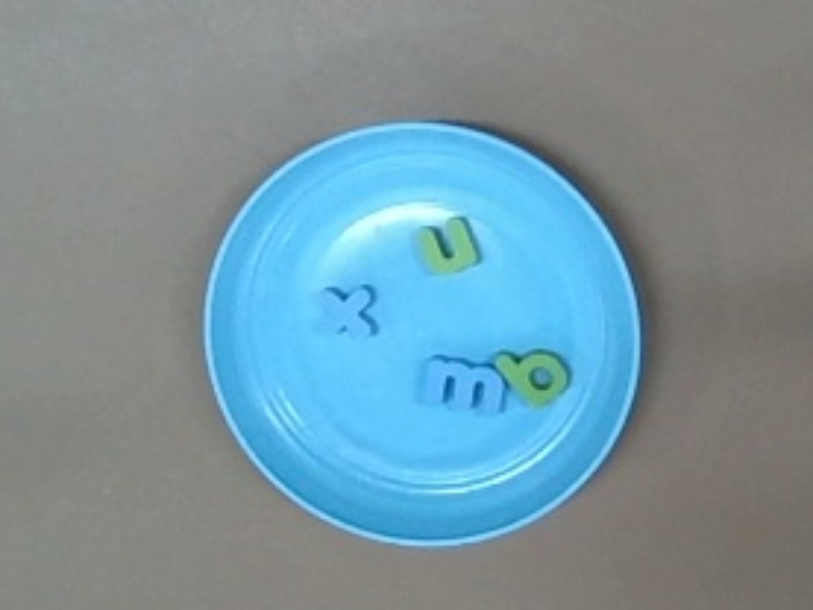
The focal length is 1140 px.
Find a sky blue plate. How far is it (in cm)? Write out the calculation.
Pixel: (377, 450)
Opposite edges: (203, 335), (641, 335)
Apparent size = 641 - 203 = 438 px
Physical size: about 20.1 cm
Distance = focal length * physical size / apparent size = 1140 * 20.1 / 438 = 52.3 cm
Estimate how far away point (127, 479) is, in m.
0.569
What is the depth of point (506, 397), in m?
0.543
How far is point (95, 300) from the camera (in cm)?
54.9
